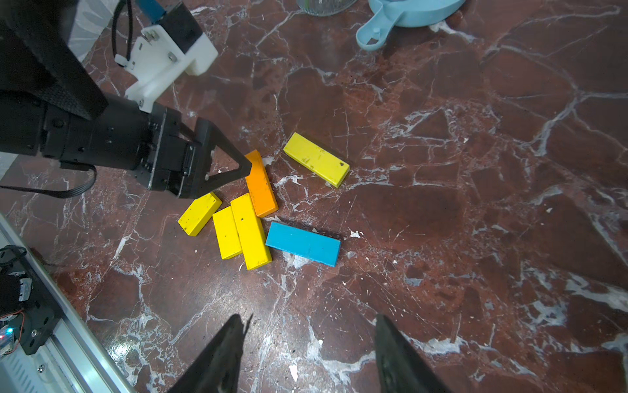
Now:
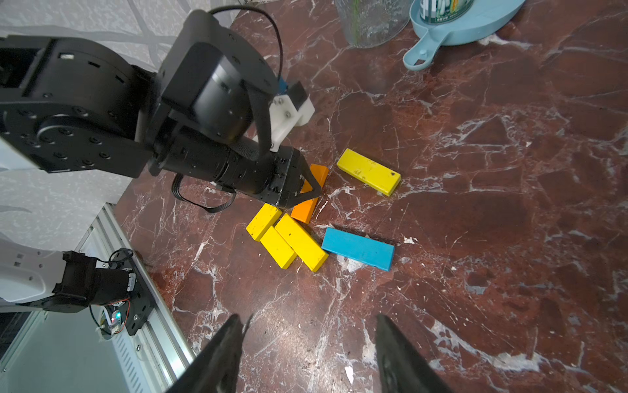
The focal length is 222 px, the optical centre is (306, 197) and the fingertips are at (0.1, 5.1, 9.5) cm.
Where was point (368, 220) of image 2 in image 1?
[315, 213]
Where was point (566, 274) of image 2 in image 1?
[486, 265]
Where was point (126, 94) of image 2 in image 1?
out of view
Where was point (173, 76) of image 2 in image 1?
out of view
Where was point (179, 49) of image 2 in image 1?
out of view
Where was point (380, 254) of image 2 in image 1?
[326, 250]
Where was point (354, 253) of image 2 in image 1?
[300, 249]
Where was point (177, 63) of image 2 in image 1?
out of view
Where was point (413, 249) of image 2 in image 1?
[359, 243]
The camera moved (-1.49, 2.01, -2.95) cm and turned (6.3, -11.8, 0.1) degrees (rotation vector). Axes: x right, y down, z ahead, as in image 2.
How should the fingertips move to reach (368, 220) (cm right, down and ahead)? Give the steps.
Match in image 1: (315, 213)
Lens distortion: small
With the camera's turn undone = (315, 213) rotated by (-6.3, 11.8, -0.1) degrees = (362, 239)
Parallax in y = 239 - 220 = 19 px
Pixels from centre = 239 - 197 = 42 px
Depth = (focal length * move down - pixels from centre * move ahead) / parallax = (222 * 2.01 - 42 * (-2.95)) / 19 = (446.22 - (-123.9)) / 19 = 570.12 / 19 = 30.0 cm
Right of the camera ≈ 8.4 cm
Down from the camera ≈ 2.9 cm
Offset = (right, down, depth) - fingertips = (8.4, 2.9, 30.0) - (0.1, 5.1, 9.5) = (8.3, -2.2, 20.5) cm
Between the fingers? no
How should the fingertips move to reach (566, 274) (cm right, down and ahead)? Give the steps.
Match in image 1: (486, 265)
Lens distortion: small
With the camera's turn undone = (486, 265) rotated by (-6.3, 11.8, -0.1) degrees = (591, 312)
Parallax in y = 312 - 274 = 38 px
Pixels from centre = 312 - 197 = 115 px
Depth = (focal length * move down - pixels from centre * move ahead) / parallax = (222 * 2.01 - 115 * (-2.95)) / 38 = (446.22 - (-339.25)) / 38 = 785.47 / 38 = 20.7 cm
Right of the camera ≈ 24.4 cm
Down from the camera ≈ 6.8 cm
Offset = (right, down, depth) - fingertips = (24.4, 6.8, 20.7) - (0.1, 5.1, 9.5) = (24.3, 1.7, 11.2) cm
Between the fingers? no
